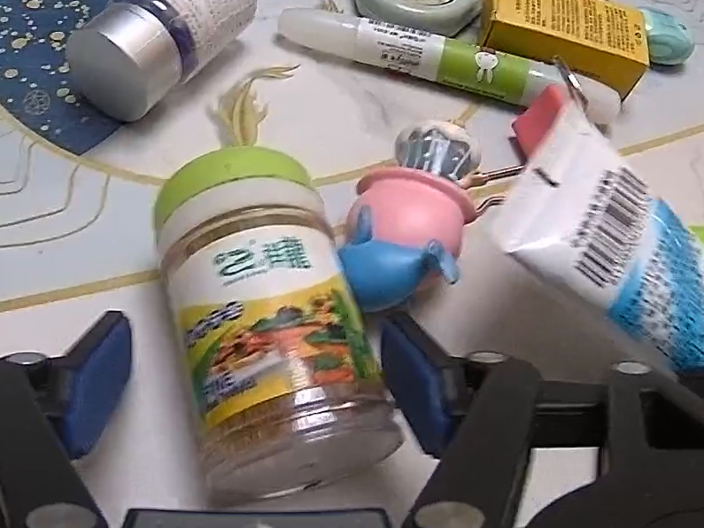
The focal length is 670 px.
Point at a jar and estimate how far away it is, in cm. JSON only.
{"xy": [285, 374], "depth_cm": 12.8}
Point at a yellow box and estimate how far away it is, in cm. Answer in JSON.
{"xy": [530, 18], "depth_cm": 25.1}
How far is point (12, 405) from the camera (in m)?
0.09
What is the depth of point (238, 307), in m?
0.14
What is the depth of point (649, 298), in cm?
14.1
